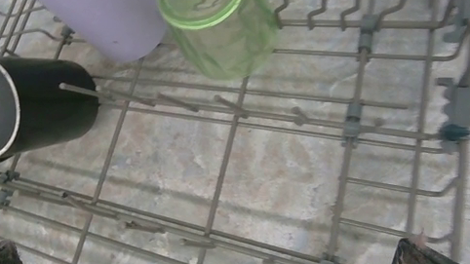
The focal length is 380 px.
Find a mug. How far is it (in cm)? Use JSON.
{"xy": [19, 117], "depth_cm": 27.6}
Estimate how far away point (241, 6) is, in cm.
24.8
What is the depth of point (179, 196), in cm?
34.3
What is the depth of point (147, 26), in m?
0.338
